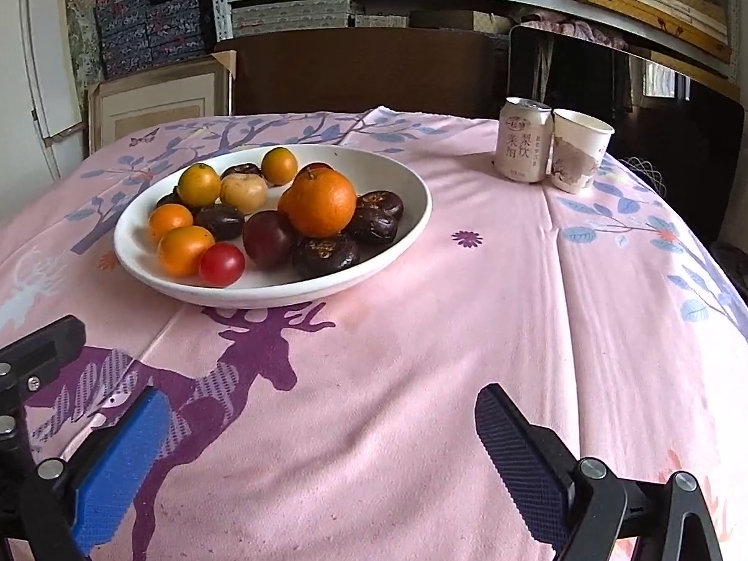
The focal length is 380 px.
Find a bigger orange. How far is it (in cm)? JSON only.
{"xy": [319, 201], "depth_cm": 22.7}
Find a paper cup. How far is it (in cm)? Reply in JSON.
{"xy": [581, 137], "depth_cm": 31.2}
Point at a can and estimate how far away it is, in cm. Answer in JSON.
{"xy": [519, 159], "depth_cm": 36.9}
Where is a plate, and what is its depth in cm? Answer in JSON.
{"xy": [282, 293], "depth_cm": 20.3}
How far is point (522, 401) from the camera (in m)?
0.18
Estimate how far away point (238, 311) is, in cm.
24.3
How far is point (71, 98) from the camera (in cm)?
115.5
